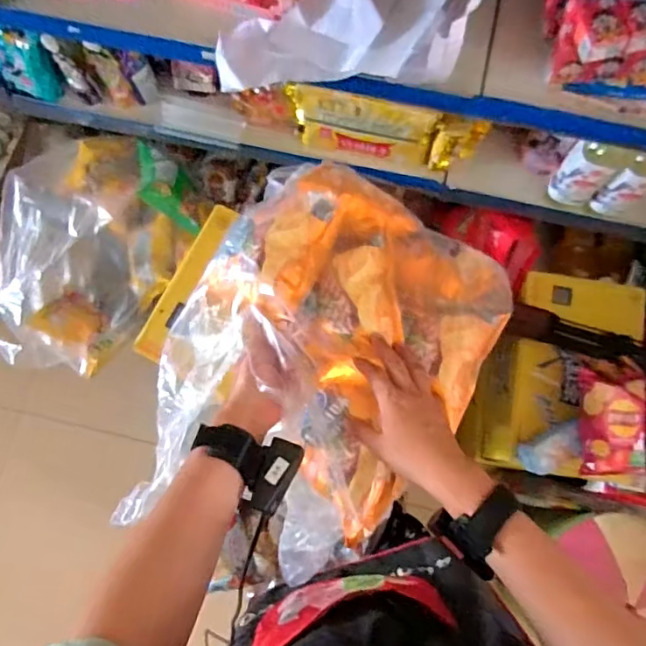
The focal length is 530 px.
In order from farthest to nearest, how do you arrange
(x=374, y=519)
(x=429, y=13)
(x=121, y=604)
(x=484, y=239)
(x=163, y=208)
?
(x=484, y=239)
(x=163, y=208)
(x=429, y=13)
(x=374, y=519)
(x=121, y=604)

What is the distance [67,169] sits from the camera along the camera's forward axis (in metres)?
1.148

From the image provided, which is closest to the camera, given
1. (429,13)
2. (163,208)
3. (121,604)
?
(121,604)

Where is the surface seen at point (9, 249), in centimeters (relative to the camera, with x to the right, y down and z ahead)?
(-65.2, -15.4, 109.6)

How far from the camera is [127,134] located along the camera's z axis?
1100 millimetres

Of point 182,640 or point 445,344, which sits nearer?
point 182,640

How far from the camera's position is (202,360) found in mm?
651

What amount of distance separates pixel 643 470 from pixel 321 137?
2.870ft

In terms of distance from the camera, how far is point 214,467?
0.476 m

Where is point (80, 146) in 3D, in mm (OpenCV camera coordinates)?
(-514, -375, 1120)

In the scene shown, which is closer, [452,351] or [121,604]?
[121,604]

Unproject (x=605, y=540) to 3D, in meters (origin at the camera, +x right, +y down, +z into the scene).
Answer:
(0.576, 0.444, 1.076)

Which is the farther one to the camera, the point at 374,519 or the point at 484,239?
the point at 484,239

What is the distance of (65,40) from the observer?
3.190ft

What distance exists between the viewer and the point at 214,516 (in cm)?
45.4

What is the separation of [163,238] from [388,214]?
0.693 m

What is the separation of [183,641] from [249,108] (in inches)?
37.72

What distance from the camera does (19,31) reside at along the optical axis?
0.975 metres

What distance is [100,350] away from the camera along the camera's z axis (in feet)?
3.707

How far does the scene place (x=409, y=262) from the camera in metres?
0.666

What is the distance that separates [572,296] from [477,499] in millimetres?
782

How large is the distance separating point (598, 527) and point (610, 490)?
0.092 meters

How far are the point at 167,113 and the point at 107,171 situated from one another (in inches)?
7.37
